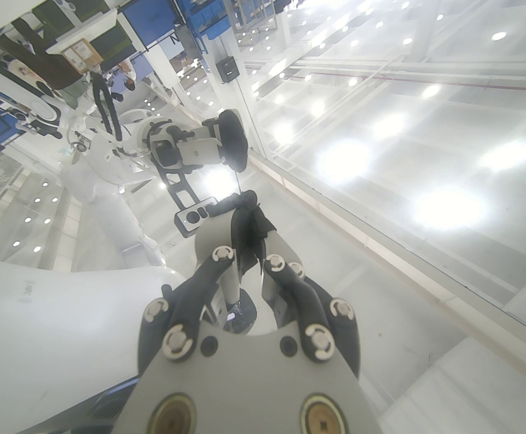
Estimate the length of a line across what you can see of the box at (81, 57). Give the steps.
Actual size ≈ 23.2 cm
Edge pixels: (72, 65), (93, 47)
Size in pixels = √((93 − 72)² + (65 − 47)²) = 28 px
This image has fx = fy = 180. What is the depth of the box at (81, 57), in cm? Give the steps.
Distance from the camera = focal length × actual size / size in pixels = 180 × 23.2 / 28 = 149.1 cm
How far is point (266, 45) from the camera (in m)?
5.169
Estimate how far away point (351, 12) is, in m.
4.670
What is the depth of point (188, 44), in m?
4.564
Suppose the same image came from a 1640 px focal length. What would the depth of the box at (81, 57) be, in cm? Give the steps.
Distance from the camera = focal length × actual size / size in pixels = 1640 × 23.2 / 28 = 1358.9 cm
